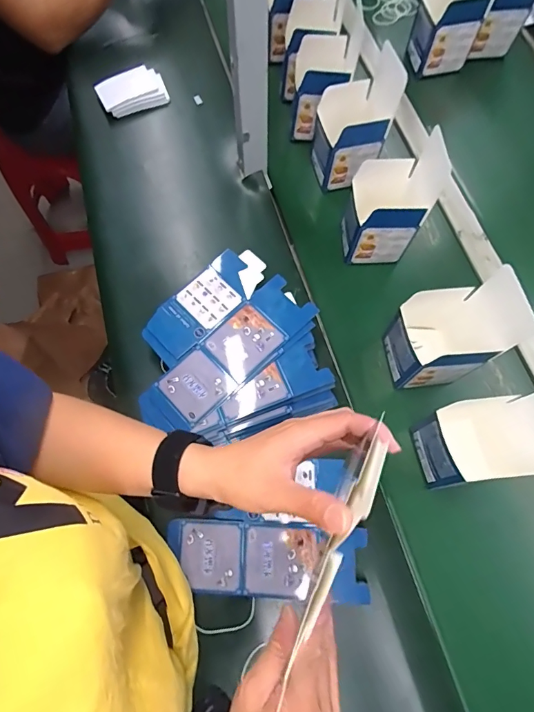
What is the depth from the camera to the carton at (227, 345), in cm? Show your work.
Edge pixels: (167, 430), (310, 302)
Real size parallel to the image plane ≈ 25.3 cm
Size in pixels = √((310 − 167)² + (430 − 302)²) = 192 px
Focal length ≈ 420 px
Depth = focal length × real size / size in pixels = 420 × 25.3 / 192 = 55.3 cm
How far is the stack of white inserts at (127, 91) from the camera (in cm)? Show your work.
Edge pixels: (101, 104), (163, 80)
Real size parallel to the image plane ≈ 12.7 cm
Size in pixels = √((163 − 101)² + (104 − 80)²) = 66 px
Depth = focal length × real size / size in pixels = 420 × 12.7 / 66 = 80.8 cm
